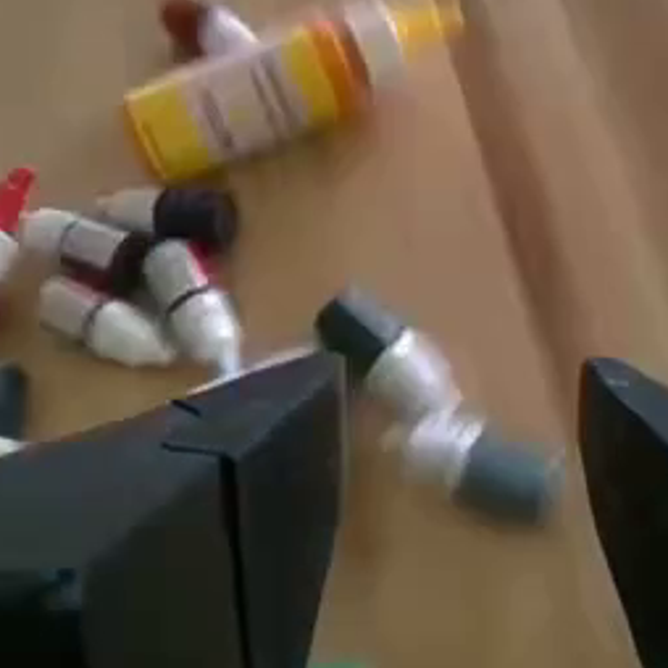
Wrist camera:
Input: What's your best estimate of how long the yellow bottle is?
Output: Roughly 0.125 m.
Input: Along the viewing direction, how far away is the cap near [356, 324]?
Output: Roughly 0.251 m.
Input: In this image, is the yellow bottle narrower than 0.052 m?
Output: Yes.
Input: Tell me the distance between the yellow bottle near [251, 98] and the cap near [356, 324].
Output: Roughly 0.085 m.
